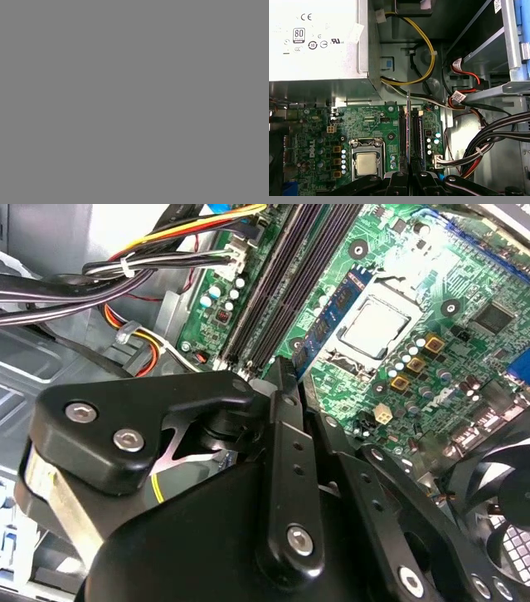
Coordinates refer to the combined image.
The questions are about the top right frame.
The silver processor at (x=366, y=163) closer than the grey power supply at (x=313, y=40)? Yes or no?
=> No
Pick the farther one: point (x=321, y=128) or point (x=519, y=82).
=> Probably point (x=321, y=128).
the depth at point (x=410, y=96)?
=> I'd estimate 25.8 cm.
